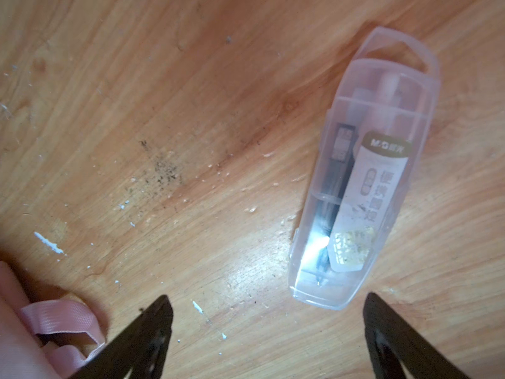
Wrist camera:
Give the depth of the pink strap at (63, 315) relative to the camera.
193 mm
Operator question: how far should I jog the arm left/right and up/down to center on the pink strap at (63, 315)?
Left by 185 mm, then down by 101 mm
